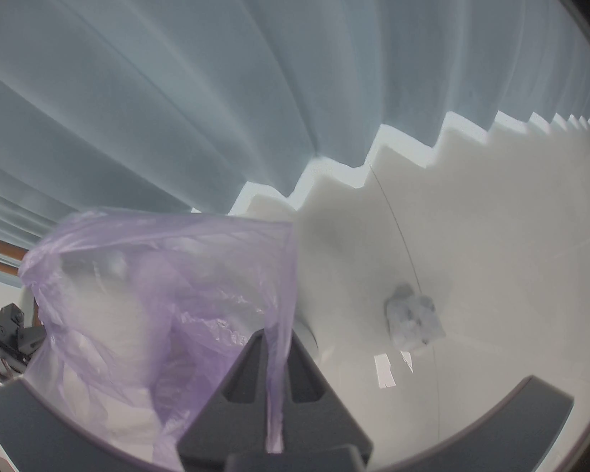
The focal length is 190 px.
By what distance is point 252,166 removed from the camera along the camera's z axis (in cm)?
35.2

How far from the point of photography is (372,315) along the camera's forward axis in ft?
1.051

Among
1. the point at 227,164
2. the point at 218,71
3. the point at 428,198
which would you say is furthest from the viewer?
the point at 227,164

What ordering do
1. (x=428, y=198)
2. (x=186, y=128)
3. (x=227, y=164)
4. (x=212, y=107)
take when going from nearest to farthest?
(x=212, y=107), (x=186, y=128), (x=428, y=198), (x=227, y=164)

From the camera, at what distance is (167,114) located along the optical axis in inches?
9.68

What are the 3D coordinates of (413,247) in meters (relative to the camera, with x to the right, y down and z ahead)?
(0.231, 0.022, 0.331)

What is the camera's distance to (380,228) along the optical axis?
364mm

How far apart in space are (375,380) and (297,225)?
1.163 feet

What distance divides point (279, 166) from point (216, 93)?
182mm

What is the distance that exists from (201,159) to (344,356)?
0.490m

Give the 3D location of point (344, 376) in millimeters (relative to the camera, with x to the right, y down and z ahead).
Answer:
(100, 264, 295)

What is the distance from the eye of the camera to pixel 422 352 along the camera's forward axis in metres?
0.268

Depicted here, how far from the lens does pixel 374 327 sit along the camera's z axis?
0.313m

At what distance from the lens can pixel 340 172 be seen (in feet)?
1.395

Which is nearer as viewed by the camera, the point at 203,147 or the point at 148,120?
the point at 148,120

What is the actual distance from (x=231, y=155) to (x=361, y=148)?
261 mm

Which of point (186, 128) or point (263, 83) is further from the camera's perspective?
point (186, 128)

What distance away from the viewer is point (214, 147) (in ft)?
1.160

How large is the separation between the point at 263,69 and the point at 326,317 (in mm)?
439

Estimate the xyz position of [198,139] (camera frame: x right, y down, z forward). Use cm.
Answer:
(-19.2, -19.8, 32.0)

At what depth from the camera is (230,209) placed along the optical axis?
1.582 feet

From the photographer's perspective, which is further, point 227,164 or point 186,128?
point 227,164

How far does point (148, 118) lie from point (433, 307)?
54.3 cm
